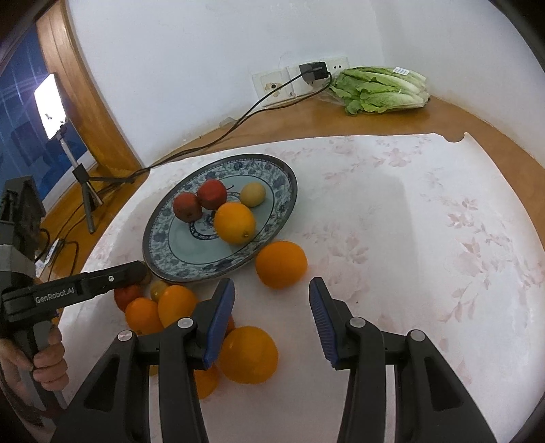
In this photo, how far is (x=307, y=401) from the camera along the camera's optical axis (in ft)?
0.298

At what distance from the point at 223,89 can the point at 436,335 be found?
20.98 inches

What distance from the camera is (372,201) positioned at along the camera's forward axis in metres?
0.173

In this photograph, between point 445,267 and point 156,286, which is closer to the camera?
point 445,267

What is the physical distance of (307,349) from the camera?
11.3 centimetres

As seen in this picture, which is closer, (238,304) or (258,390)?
(258,390)

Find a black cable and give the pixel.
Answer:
[240, 120]

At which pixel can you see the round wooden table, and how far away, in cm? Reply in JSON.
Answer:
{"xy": [341, 119], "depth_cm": 31.2}

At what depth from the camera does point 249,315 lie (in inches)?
5.48

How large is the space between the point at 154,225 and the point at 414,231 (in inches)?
10.33

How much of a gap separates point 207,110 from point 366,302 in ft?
1.585

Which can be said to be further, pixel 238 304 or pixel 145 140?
pixel 145 140

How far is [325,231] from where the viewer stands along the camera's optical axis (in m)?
0.168

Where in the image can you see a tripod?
(51,102)

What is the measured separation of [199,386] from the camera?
0.088m

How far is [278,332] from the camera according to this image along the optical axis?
0.126 metres

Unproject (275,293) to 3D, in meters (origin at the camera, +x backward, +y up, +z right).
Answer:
(-0.145, -0.046, 0.001)

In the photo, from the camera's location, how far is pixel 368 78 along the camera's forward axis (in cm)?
28.7

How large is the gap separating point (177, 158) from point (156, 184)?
9.5 centimetres

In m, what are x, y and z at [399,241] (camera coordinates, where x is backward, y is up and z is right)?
(-0.141, -0.010, 0.096)

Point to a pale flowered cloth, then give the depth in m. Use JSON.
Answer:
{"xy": [426, 239], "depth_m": 0.133}

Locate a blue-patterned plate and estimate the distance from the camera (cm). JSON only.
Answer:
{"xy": [283, 184], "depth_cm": 20.4}
